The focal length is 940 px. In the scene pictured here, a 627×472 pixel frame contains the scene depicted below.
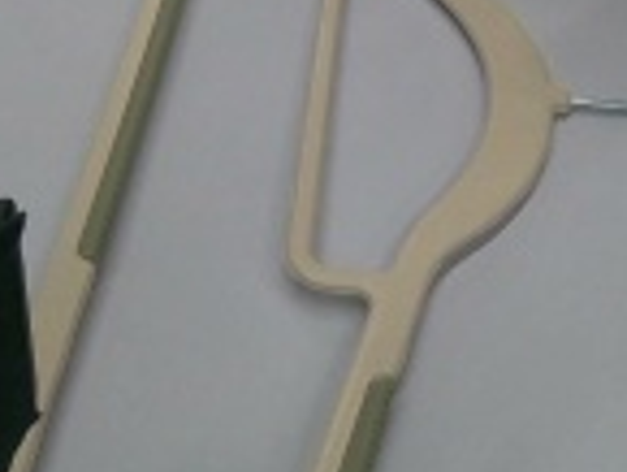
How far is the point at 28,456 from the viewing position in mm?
203

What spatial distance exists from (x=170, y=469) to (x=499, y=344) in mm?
81

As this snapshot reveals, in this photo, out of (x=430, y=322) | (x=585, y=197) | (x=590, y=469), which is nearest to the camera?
(x=590, y=469)

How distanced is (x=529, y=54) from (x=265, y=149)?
0.090 meters

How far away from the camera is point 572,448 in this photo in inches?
8.15

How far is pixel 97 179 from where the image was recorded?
0.820ft

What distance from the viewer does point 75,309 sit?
0.226 m

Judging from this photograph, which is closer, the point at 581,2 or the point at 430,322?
the point at 430,322

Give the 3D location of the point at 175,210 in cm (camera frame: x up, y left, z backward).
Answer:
(0.7, 3.6, -25.0)

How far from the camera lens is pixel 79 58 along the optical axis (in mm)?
289

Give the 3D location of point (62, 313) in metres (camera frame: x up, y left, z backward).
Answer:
(-0.018, 0.059, -0.225)

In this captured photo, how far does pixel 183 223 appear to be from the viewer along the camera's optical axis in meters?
0.247

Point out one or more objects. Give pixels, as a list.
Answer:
- hanger [495,67]

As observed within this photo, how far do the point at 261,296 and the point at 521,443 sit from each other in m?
0.070

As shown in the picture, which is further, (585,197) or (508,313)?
(585,197)

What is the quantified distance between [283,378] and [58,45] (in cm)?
13.9

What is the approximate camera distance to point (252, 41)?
0.294 metres

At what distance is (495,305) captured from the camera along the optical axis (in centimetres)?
23.1
